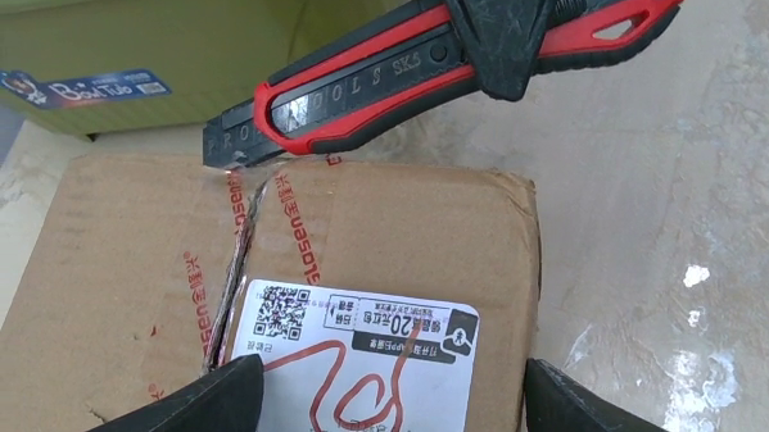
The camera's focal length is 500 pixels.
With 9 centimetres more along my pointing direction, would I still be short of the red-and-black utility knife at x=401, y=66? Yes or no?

No.

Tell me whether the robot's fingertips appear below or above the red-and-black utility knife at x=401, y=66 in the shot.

Below.

